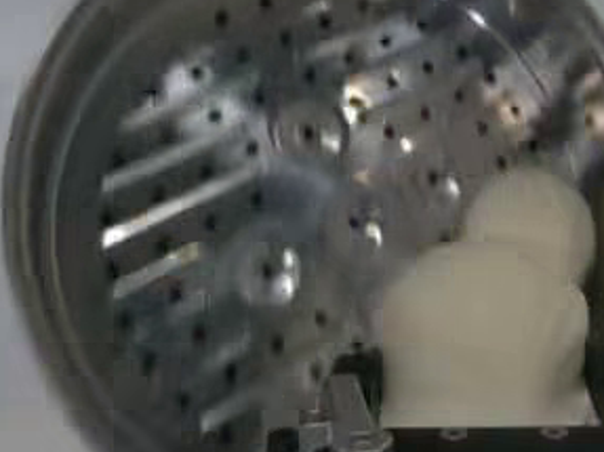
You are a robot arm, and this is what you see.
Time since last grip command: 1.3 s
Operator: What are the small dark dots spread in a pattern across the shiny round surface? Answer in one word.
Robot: Holes
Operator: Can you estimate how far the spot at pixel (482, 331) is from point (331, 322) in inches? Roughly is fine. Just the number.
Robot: 6
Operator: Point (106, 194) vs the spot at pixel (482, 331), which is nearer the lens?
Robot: spot at pixel (482, 331)
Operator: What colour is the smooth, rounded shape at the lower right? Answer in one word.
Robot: Cream
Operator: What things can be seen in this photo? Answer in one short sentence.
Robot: There is a round metal vessel, a smooth lumpy shape and some dark mechanical parts at the bottom edge.
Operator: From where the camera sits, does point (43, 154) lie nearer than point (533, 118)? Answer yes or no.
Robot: Yes.
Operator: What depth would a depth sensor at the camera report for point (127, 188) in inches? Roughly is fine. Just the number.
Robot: 14
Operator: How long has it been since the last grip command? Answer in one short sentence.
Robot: It has been 1.3 s since the last grip command.
